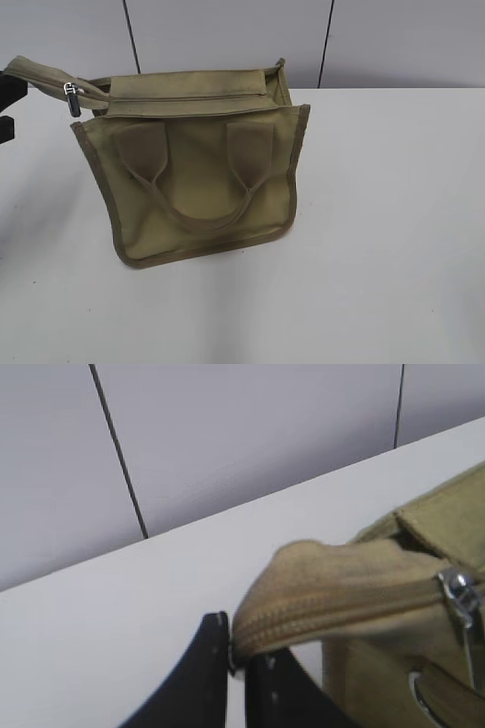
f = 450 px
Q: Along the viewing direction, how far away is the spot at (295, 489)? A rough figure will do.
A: Around 53 cm
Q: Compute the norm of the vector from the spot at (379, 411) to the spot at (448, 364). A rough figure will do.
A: Around 11 cm
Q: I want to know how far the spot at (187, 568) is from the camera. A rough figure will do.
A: Around 45 cm
